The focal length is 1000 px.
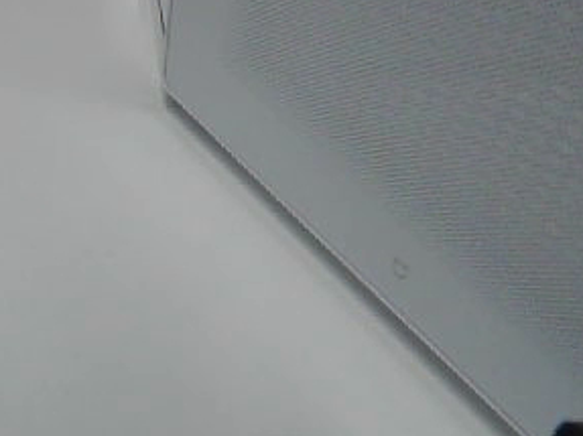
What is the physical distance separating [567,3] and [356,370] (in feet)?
0.601

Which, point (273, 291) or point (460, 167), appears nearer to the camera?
point (460, 167)

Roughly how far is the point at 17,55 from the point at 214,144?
12.8 centimetres

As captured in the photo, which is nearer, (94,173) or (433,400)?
(433,400)

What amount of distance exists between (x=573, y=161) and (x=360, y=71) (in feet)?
0.327

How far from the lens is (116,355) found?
16.65 inches

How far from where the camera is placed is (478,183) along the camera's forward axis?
38.4cm

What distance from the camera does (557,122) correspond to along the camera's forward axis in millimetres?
346

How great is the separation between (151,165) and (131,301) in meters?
0.090

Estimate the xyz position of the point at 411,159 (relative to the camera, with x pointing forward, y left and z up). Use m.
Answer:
(0.407, -0.046, 0.023)

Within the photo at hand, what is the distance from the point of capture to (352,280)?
0.478 meters

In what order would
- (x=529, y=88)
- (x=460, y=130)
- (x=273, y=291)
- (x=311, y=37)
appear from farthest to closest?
(x=273, y=291) → (x=311, y=37) → (x=460, y=130) → (x=529, y=88)

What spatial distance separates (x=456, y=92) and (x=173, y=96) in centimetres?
20.2

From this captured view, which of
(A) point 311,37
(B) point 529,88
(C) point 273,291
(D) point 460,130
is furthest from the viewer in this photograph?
(C) point 273,291

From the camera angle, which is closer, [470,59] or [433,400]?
[470,59]

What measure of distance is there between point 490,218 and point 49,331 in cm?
18.8

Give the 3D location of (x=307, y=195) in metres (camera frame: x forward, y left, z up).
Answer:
(0.472, -0.007, 0.010)

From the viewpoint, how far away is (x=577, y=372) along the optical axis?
380 mm

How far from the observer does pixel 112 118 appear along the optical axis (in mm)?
527

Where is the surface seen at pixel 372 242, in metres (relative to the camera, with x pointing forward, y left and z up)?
(0.447, -0.035, -0.011)

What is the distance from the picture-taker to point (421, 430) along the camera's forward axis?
0.426 metres

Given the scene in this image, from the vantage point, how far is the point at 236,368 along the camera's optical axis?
0.430m

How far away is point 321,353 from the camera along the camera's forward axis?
0.444 m
